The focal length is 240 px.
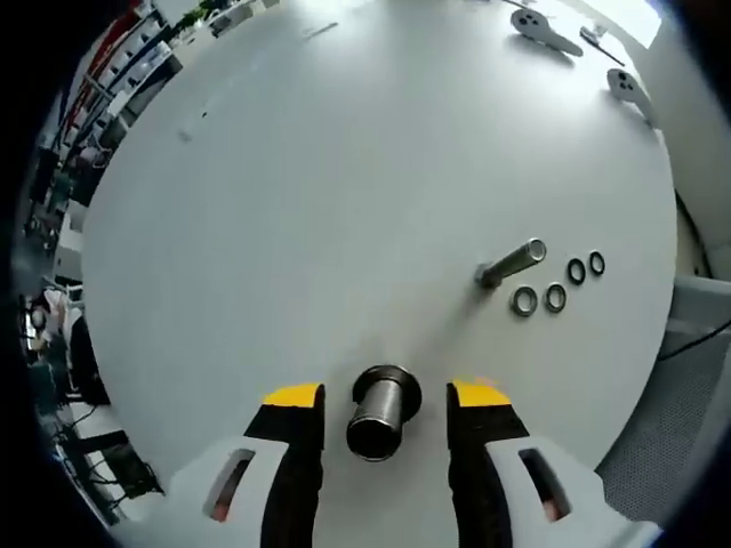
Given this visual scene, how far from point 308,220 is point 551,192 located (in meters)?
0.179

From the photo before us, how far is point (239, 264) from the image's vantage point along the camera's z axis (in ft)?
0.516

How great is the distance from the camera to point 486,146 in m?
0.152

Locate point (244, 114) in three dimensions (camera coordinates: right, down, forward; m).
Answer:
(-0.152, -0.182, 0.189)

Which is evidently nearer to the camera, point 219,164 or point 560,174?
point 560,174

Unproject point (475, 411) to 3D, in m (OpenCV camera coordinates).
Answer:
(0.036, 0.051, 0.078)

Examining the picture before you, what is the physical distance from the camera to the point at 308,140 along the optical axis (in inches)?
6.63

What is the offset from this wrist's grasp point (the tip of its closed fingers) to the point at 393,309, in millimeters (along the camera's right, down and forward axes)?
(9, -32, 17)

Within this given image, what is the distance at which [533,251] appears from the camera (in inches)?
3.05

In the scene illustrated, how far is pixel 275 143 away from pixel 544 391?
283mm

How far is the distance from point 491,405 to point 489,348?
2.23 inches

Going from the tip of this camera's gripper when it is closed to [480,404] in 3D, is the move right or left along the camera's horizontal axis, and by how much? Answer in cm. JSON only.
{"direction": "right", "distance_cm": 4.1}

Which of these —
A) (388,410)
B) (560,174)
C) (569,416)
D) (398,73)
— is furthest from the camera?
(398,73)

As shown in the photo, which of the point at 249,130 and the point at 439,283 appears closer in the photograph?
the point at 439,283

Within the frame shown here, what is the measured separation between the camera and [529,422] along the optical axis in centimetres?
11.9

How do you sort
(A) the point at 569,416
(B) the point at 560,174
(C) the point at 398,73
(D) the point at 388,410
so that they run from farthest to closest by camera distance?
(C) the point at 398,73 → (B) the point at 560,174 → (A) the point at 569,416 → (D) the point at 388,410

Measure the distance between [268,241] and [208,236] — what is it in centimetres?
6.9

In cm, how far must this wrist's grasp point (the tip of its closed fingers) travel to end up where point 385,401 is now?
3.4

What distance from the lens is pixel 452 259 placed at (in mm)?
142

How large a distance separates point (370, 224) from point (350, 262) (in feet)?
0.089

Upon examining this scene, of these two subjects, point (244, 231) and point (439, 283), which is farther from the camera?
point (244, 231)

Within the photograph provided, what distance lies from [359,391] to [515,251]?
0.102 meters

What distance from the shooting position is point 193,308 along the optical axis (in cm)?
15.7

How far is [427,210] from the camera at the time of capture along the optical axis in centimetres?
14.8

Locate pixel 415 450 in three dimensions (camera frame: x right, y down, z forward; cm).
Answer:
(2.1, 10.9, 12.5)

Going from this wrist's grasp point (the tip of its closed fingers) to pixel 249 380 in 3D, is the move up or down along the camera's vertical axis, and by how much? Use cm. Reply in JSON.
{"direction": "down", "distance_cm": 2.2}

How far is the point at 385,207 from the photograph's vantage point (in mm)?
151
